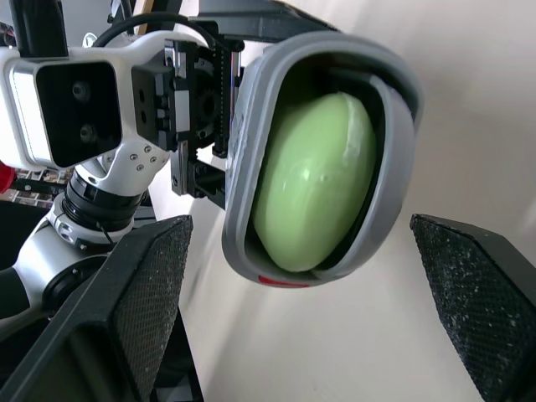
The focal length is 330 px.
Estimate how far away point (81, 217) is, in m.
0.289
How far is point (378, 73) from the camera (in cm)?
8.1
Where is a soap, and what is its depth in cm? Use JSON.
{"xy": [314, 180], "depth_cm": 7.0}
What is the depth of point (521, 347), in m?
0.058
